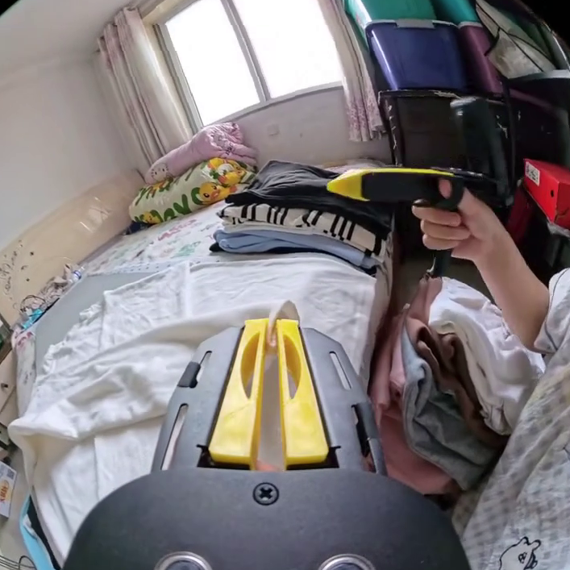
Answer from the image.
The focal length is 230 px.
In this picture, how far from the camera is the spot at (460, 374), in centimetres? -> around 31.0 centimetres
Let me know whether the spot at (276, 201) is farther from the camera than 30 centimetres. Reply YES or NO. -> YES
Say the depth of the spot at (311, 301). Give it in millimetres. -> around 360 millimetres
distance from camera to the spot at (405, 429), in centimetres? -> around 33.3 centimetres
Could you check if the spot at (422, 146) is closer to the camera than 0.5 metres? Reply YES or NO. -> NO
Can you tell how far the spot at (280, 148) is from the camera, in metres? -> around 1.967 metres
